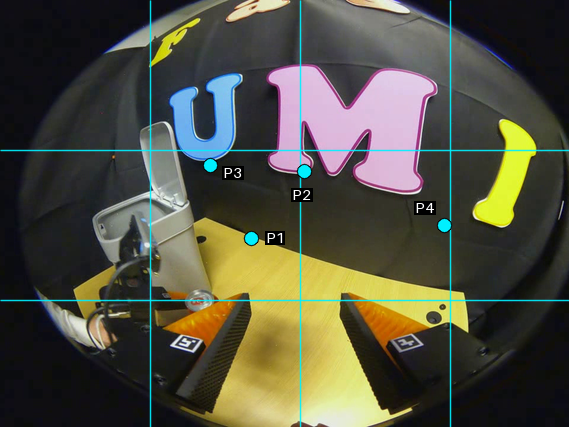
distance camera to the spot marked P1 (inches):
28.9
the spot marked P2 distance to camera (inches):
18.2
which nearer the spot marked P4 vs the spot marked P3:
spot marked P4
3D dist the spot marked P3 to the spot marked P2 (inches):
13.2
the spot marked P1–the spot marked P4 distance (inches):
26.1
